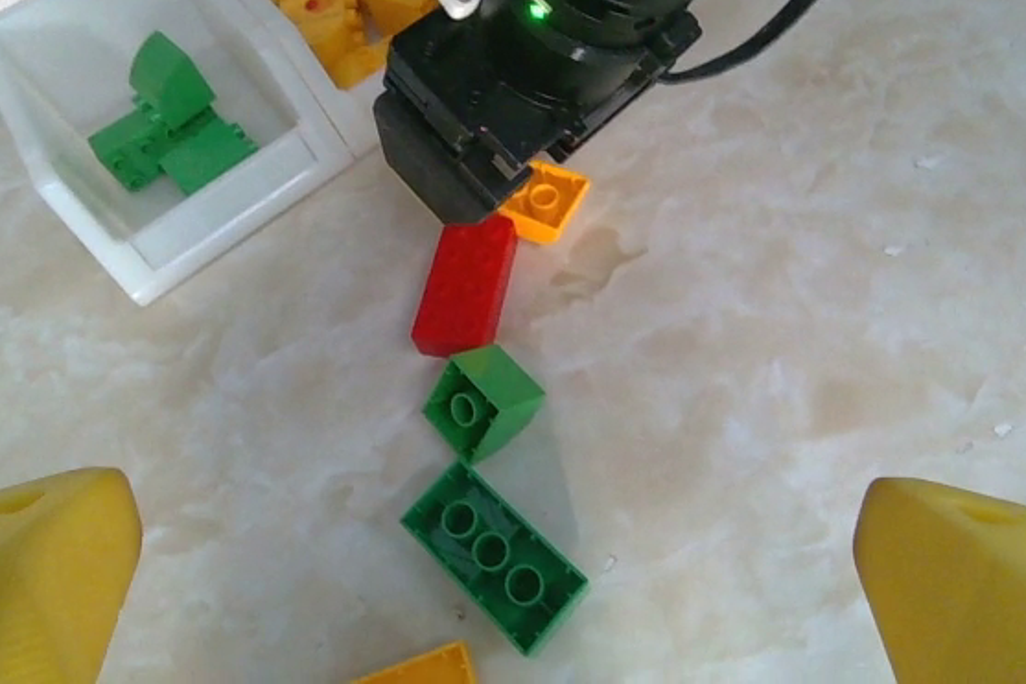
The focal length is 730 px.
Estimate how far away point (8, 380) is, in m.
0.35
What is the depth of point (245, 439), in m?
0.32
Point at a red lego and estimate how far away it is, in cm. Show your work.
Location: (457, 316)
Edge pixels: (429, 276), (504, 295)
Span in the image = √((504 − 429)² + (295 − 276)²) = 77 px
Actual span ≈ 3.4 cm
Depth = focal length × actual span ÷ span in the image = 730 × 3.4 ÷ 77 = 32.2 cm
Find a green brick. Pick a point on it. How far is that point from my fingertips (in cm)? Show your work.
Where the fingertips would meet: at (494, 512), depth ≈ 9.4 cm
Green brick: at (511, 572), depth ≈ 24.6 cm
Forward = object depth − fingertip depth = 24.6 − 9.4 = 15.2 cm
Right of the fingertips ≈ 0.7 cm
Down from the fingertips ≈ 7.6 cm
Total distance = √(forward² + right² + down²) = √(15.2² + 0.7² + 7.6²) = 17.0 cm
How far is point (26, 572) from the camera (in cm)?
7.4
